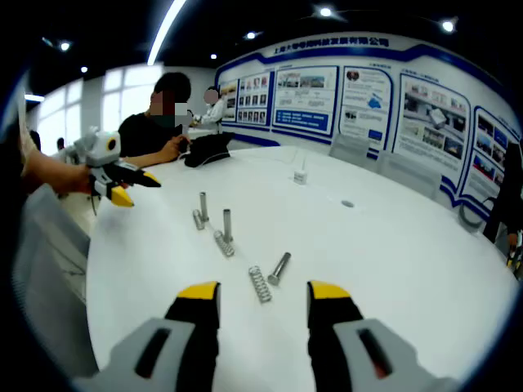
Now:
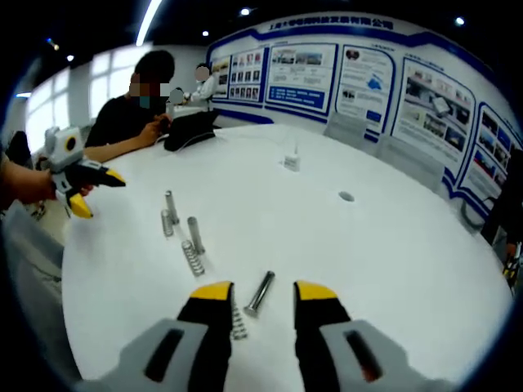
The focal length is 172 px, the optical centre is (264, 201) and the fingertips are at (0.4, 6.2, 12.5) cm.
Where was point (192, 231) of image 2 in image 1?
[225, 222]
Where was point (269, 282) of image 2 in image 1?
[286, 259]
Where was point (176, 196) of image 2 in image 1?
[207, 198]
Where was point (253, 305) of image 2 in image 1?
[276, 274]
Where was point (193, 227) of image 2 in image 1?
[226, 218]
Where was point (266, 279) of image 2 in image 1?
[284, 257]
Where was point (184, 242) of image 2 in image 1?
[215, 232]
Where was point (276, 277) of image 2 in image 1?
[291, 258]
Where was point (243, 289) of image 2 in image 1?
[266, 266]
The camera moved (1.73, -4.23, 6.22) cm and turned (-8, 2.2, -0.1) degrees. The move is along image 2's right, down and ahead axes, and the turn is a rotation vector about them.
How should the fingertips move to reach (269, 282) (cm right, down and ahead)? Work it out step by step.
Same point in image 1: (286, 259)
Lens distortion: small
Corrected for the turn = (286, 259) rotated by (8, -2.2, 0.1) degrees = (279, 233)
Parallax in y = 233 - 282 = -49 px
Pixels from centre = 233 - 201 = 32 px
Depth = (focal length * move down - pixels from centre * move ahead) / parallax = (172 * (-4.23) - 32 * 6.22) / (-49) = (-727.56 - 199.04) / (-49) = -926.6 / (-49) = 18.9 cm
Right of the camera: about 0.6 cm
Down from the camera: about 9.6 cm
From the fingertips = (right, down, depth) - fingertips = (0.6, 9.6, 18.9) - (0.4, 6.2, 12.5) = (0.2, 3.4, 6.4) cm
Between the fingers? no
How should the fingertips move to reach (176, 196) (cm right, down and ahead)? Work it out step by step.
Same point in image 1: (207, 198)
Lens distortion: small
Corrected for the turn = (207, 198) rotated by (8, -2.2, 0.1) degrees = (199, 173)
Parallax in x = 199 - 176 = 23 px
Pixels from centre = 199 - 264 = -65 px
Depth = (focal length * move right - pixels from centre * move ahead) / parallax = (172 * 1.73 - (-65) * 6.22) / 23 = (297.56 - (-404.3)) / 23 = 701.86 / 23 = 30.5 cm
Right of the camera: about -17.3 cm
Down from the camera: about -1.1 cm
From the fingertips = (right, down, depth) - fingertips = (-17.3, -1.1, 30.5) - (0.4, 6.2, 12.5) = (-17.7, -7.3, 18.0) cm
Between the fingers? no
